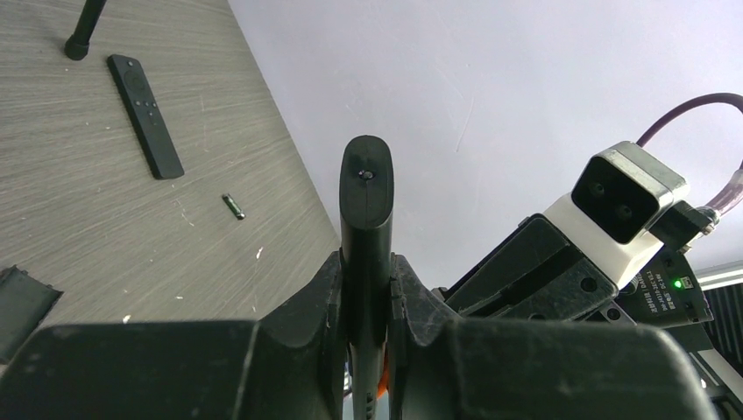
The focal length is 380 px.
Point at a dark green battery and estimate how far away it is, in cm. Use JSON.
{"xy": [228, 200], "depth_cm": 54.3}
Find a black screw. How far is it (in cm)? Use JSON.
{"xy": [589, 286], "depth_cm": 19.5}
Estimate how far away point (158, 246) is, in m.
0.413
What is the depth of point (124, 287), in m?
0.363
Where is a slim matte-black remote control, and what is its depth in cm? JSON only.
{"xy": [127, 72], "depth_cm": 43.5}
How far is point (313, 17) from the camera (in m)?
0.740
